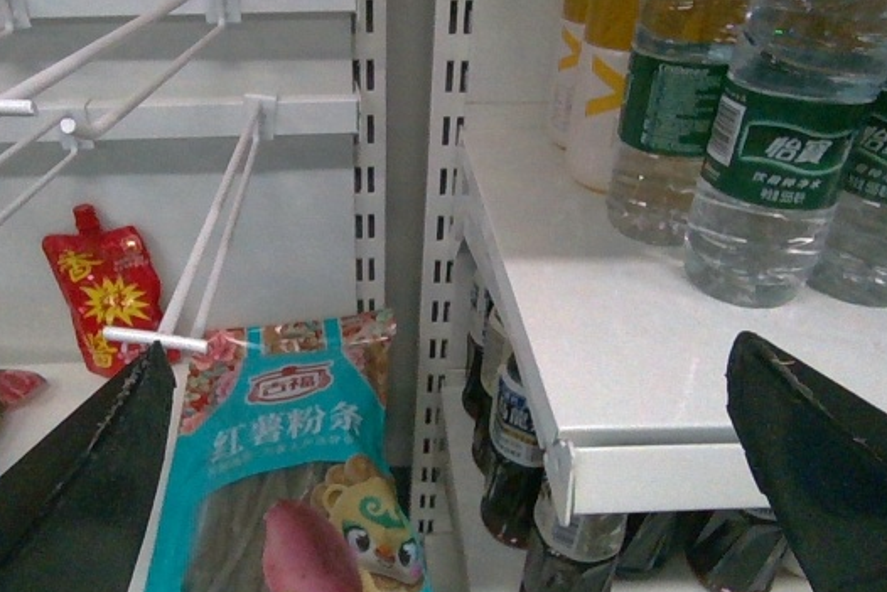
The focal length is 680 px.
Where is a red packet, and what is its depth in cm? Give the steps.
Position in the image: (100, 294)
Edges: (66, 301), (155, 269)
Apparent span = sqrt((155 - 66)^2 + (301 - 269)^2) = 95 px
Physical span ≈ 8.7 cm
Depth = focal length * physical span / apparent span = 680 * 8.7 / 95 = 62.3 cm
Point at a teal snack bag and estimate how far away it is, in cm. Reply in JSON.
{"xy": [294, 479], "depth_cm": 49.5}
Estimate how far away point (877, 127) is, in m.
0.324
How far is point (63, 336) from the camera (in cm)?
65.9
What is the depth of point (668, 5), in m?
0.354
